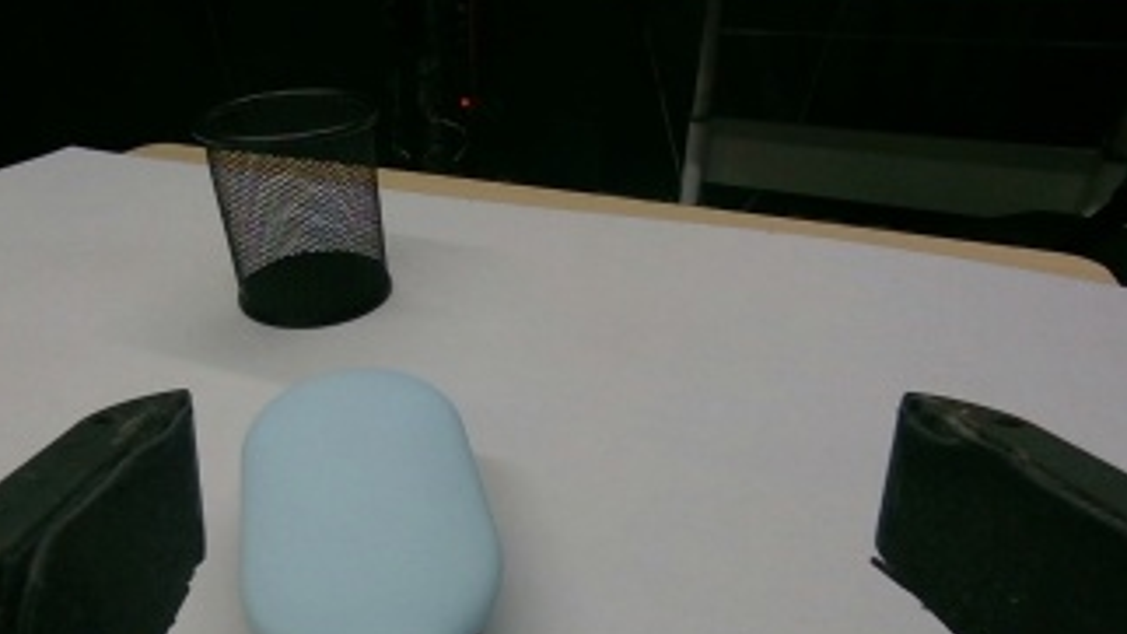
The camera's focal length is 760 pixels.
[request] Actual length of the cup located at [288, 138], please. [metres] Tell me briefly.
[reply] Looks like 0.125 m.
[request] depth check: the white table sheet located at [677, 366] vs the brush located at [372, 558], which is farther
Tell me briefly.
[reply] The white table sheet, by depth.
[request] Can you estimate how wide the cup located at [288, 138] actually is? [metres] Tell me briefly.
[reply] 0.074 m, roughly.
